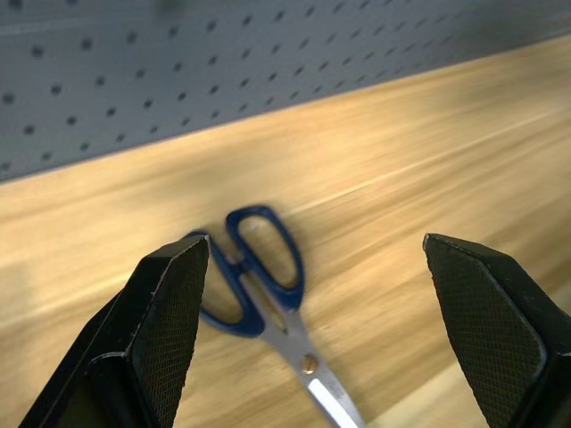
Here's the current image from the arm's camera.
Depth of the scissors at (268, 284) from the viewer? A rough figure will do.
Approximately 9 inches.
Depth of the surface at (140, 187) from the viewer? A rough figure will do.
Approximately 10 inches.
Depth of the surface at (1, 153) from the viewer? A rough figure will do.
Approximately 9 inches.
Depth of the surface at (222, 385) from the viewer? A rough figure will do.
Approximately 7 inches.
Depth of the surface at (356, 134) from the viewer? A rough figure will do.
Approximately 12 inches.
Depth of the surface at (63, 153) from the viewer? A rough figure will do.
Approximately 10 inches.
